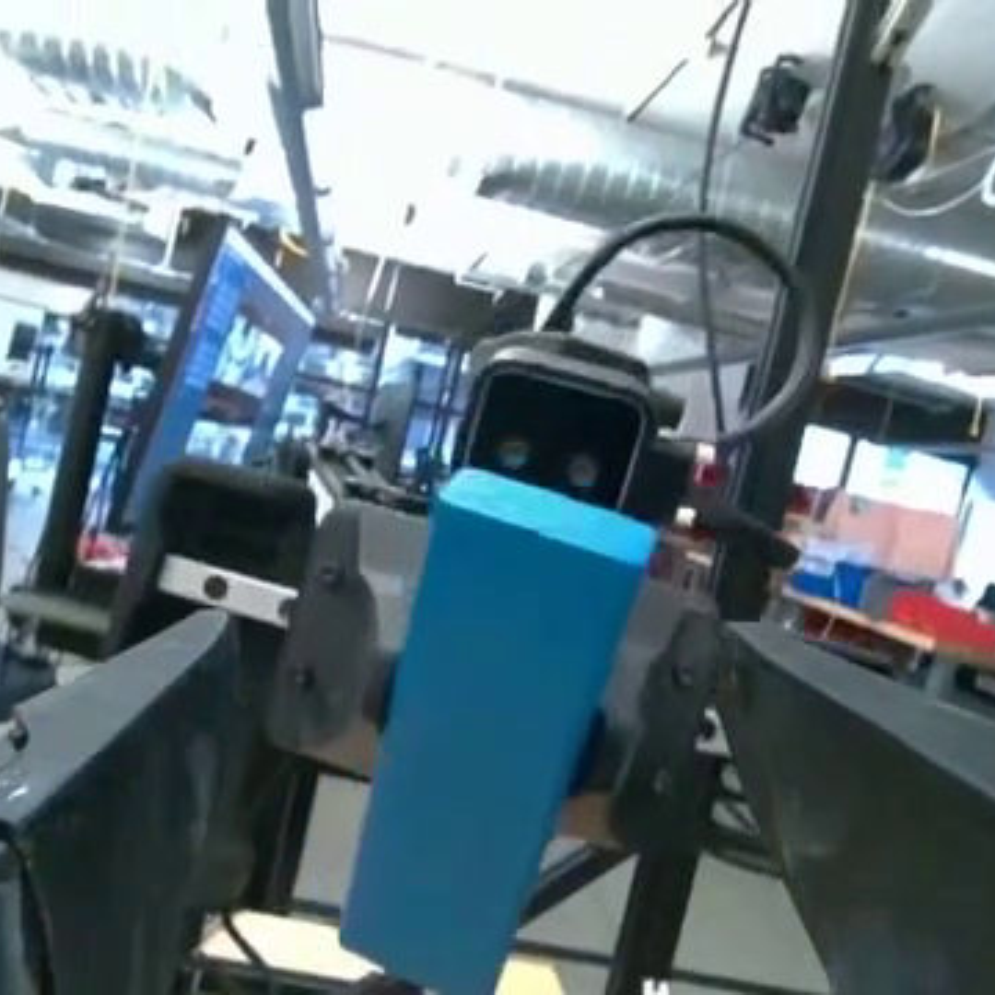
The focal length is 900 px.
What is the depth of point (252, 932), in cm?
77.7
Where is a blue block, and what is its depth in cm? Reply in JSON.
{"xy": [537, 556], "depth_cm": 12.2}
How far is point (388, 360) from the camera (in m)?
5.014
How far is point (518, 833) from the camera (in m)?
0.136
